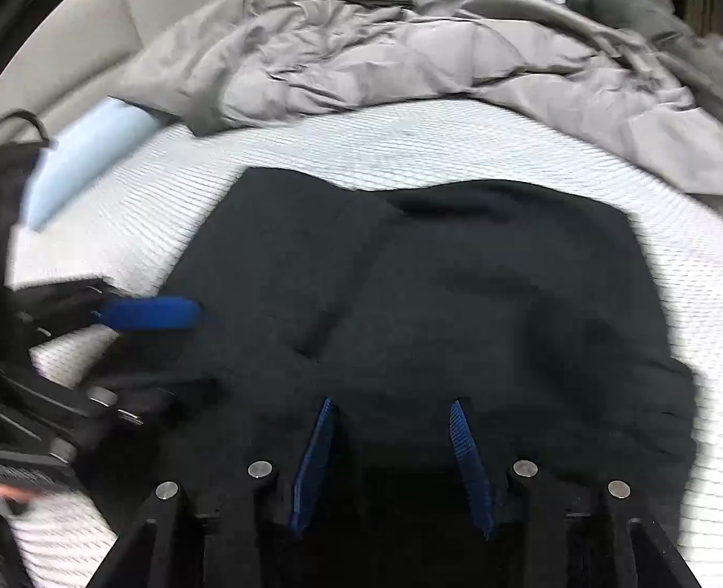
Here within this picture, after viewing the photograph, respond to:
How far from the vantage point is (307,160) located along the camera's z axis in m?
0.333

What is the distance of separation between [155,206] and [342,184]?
0.823 feet

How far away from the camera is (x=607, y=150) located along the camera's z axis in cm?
29.8

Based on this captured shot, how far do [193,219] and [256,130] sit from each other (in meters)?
0.230

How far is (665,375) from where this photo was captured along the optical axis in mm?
100

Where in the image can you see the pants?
(484, 308)

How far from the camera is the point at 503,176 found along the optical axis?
261 mm

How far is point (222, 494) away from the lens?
0.063 metres

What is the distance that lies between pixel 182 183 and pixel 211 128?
17.6 cm

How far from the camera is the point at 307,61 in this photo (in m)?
0.454

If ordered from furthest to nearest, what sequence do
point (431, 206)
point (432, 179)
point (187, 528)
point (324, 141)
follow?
1. point (324, 141)
2. point (432, 179)
3. point (431, 206)
4. point (187, 528)

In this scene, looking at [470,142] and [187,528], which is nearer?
[187,528]

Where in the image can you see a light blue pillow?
[88, 160]

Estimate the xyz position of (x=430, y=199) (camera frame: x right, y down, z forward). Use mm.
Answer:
(42, -60, 196)

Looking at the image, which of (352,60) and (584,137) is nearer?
(584,137)

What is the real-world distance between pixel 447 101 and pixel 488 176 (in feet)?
0.764

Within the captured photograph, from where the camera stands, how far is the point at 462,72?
38.6cm

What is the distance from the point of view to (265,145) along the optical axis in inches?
15.21

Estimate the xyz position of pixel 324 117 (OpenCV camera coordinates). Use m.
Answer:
(-0.058, -0.259, 0.425)
